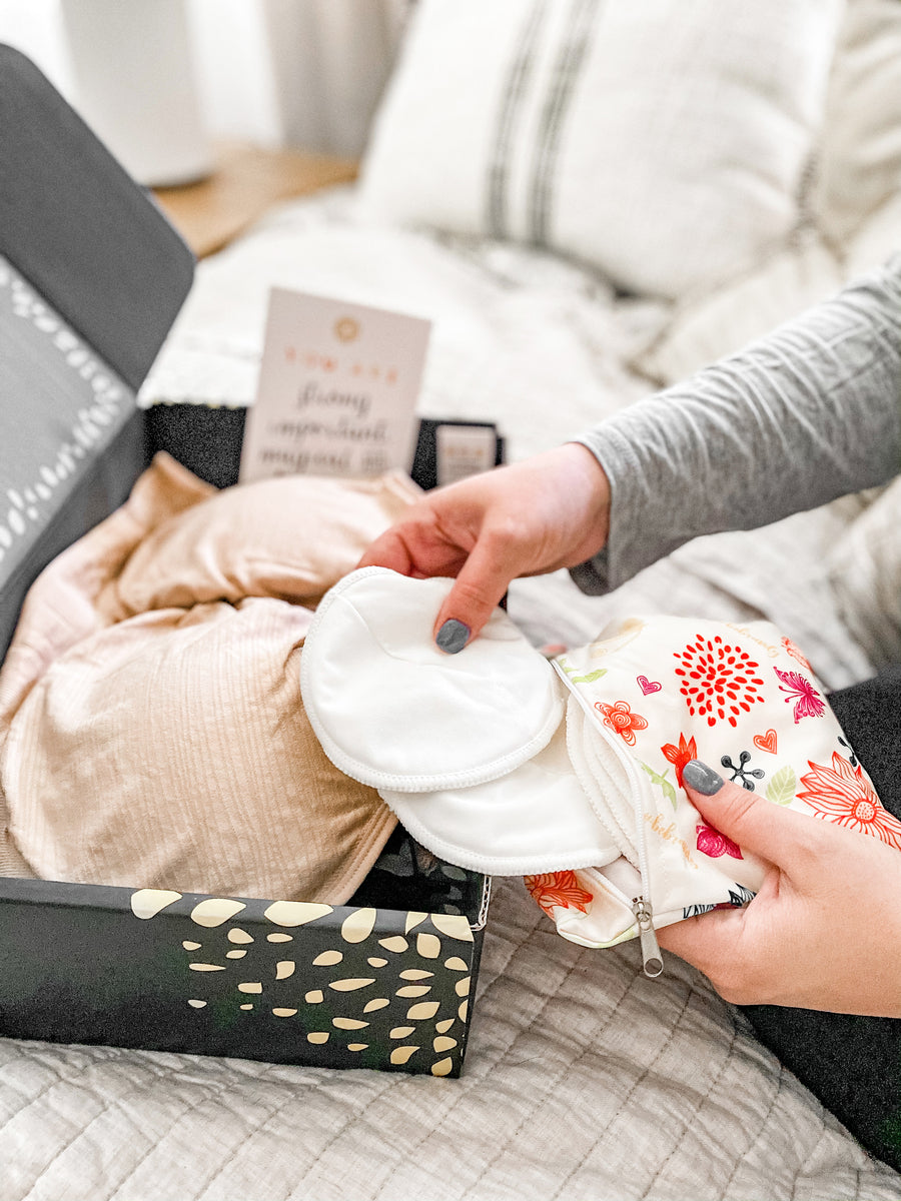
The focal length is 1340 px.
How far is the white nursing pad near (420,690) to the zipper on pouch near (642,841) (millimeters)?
118 millimeters
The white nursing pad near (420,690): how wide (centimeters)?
11.7 centimeters
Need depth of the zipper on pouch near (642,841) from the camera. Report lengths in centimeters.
56.4 centimeters
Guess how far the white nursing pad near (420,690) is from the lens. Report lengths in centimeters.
60.0 centimeters
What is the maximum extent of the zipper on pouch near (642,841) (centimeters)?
14.0 centimeters
